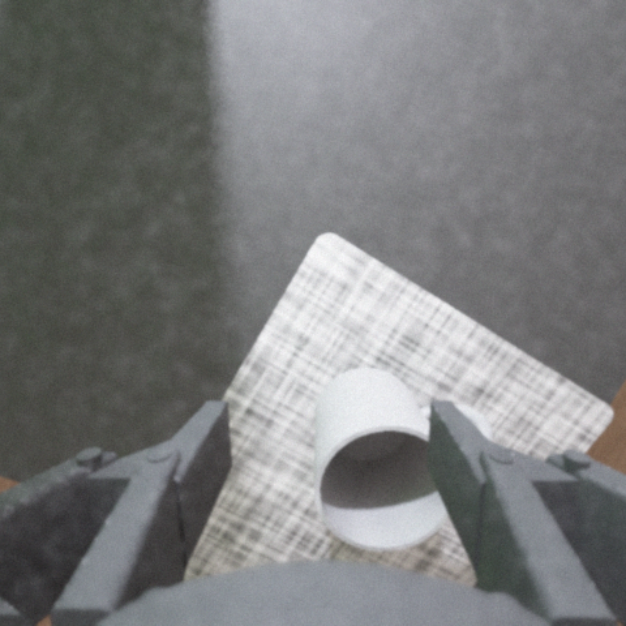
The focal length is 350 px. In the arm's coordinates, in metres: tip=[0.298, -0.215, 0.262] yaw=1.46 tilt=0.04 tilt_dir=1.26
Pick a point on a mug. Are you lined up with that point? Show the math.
Mug: pixel (376, 467)
Spot straight below the gripper: (320, 317)
Error right in the picture ≈ 0.043 m
Error up in the picture ≈ -0.120 m
Picture right, in the arm's axes = (cos(yaw), sin(yaw)) = (cos(1.46), sin(1.46)) = (0.111, 0.994)
Picture up, in the arm's axes = (-sin(yaw), cos(yaw)) = (-0.994, 0.111)
Move = error right * picture right + error up * picture up = 0.043 * (0.111, 0.994) + (-0.120) * (-0.994, 0.111) = (0.124, 0.029) m
Goal = tip + move = (0.298, -0.215) + (0.124, 0.029) = (0.422, -0.186) m
Distance to move = sqrt(0.124^2 + 0.029^2) = 0.127 m
Lined up (within 0.02 m)? 0.127 >= 0.02, so no
